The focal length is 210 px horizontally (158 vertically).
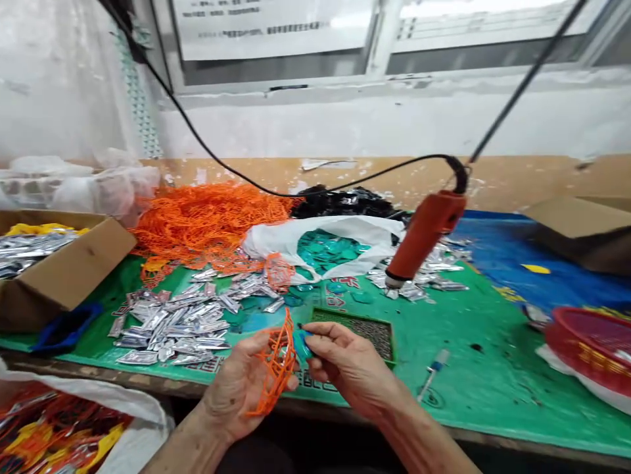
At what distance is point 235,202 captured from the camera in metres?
0.732

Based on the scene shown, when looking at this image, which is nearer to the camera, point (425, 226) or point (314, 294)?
point (425, 226)

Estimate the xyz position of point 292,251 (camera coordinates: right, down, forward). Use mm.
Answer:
(-63, 50, 556)

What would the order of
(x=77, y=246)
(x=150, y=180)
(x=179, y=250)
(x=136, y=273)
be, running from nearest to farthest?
(x=77, y=246) → (x=136, y=273) → (x=179, y=250) → (x=150, y=180)

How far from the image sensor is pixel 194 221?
0.616 metres

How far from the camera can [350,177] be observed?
0.941 meters

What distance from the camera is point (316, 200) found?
842 mm

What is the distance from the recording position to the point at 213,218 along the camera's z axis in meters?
0.659

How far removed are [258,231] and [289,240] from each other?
4.81 inches

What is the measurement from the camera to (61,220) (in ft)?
1.357

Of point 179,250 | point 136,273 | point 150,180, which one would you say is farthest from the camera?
point 150,180

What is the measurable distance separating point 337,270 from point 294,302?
0.168 meters

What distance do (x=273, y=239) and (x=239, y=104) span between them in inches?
27.60

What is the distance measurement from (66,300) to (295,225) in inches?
20.67

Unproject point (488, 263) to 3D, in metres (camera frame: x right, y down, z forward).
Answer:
(0.462, 0.099, 0.707)

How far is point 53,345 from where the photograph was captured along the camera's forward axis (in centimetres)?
25.9

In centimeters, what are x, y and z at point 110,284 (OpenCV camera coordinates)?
(-51.2, 16.1, 41.9)

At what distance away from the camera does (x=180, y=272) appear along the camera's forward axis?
497 mm

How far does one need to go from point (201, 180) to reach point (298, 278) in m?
0.809

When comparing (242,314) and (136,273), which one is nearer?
(242,314)

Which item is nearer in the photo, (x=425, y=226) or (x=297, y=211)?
(x=425, y=226)

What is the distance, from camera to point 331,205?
2.704 ft

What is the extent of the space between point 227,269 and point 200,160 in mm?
721
